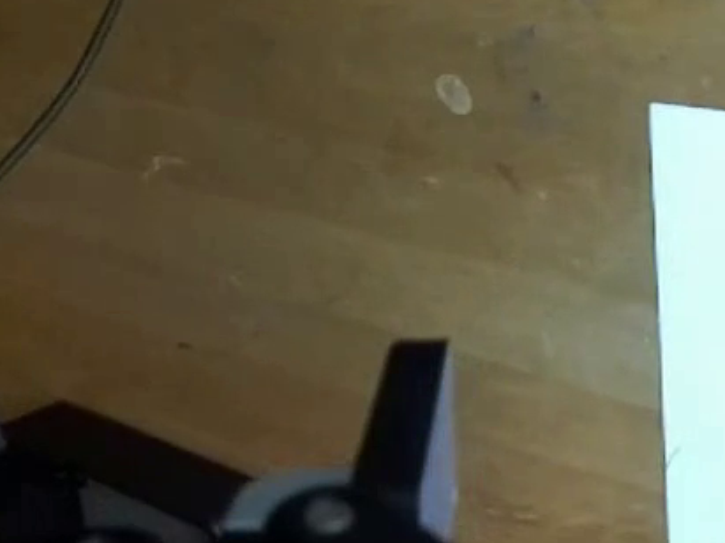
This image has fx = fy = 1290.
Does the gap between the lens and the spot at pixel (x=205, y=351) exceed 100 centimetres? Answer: No.
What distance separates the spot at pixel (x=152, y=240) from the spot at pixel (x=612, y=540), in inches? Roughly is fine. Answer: 11 inches.
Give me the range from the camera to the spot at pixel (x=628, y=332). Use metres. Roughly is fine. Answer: 0.51 metres.
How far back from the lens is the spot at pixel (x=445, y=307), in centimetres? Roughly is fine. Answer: 56 centimetres.
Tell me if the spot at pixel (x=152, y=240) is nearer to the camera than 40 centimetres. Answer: No.
